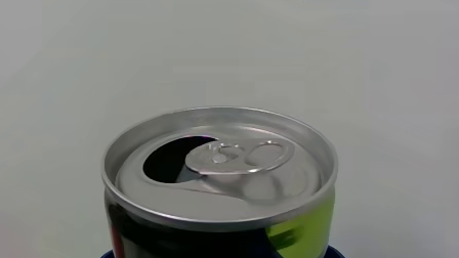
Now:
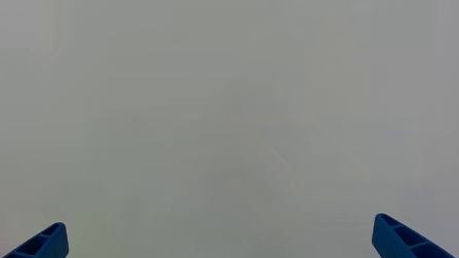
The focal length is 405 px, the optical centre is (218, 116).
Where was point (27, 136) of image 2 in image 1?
[50, 176]
